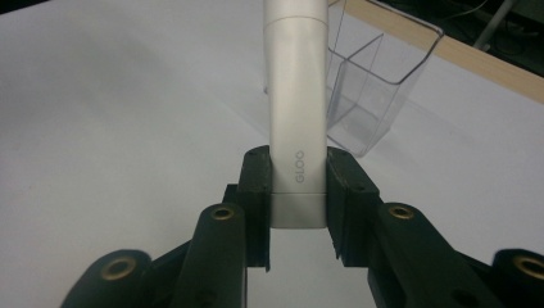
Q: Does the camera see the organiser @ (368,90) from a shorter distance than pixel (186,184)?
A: Yes.
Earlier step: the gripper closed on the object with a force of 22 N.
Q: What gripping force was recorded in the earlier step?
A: 22 N
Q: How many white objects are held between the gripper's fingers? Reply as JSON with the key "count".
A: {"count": 1}
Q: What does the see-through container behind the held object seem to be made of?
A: It seems to be made of clear plastic.
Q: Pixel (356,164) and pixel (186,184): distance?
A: Roughly 0.171m.
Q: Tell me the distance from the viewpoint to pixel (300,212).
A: It's 0.095m away.
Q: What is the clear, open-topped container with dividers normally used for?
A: Holding and sorting small items
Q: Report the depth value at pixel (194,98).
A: Roughly 0.292m from the viewpoint.
